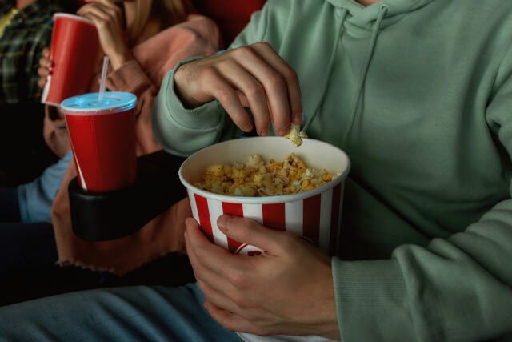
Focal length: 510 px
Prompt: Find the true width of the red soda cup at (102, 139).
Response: About 82 mm

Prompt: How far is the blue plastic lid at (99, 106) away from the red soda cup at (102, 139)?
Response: About 42 mm

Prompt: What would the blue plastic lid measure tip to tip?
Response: About 97 mm

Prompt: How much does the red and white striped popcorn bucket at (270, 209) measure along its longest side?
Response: About 172 mm

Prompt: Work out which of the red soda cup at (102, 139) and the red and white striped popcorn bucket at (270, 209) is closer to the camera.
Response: The red and white striped popcorn bucket

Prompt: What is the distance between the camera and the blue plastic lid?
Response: About 636 mm

